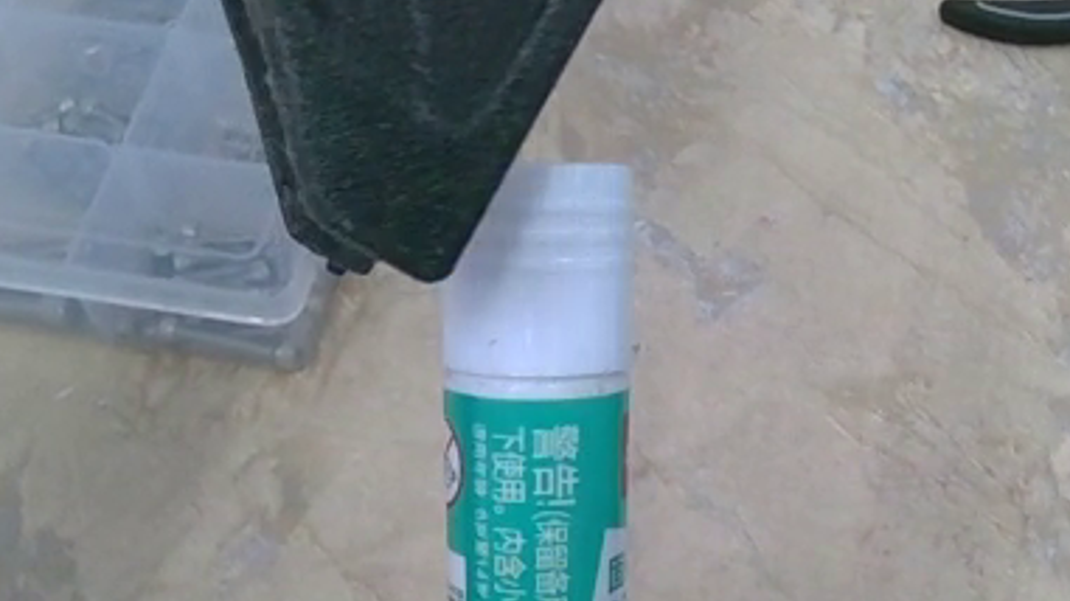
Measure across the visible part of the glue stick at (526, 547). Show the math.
Actual span: about 1.8 cm
Edge pixels: (450, 547), (624, 547)
Span in the image = 624 - 450 = 174 px
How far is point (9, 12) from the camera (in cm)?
39.0
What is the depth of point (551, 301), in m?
0.113
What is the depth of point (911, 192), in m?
0.425
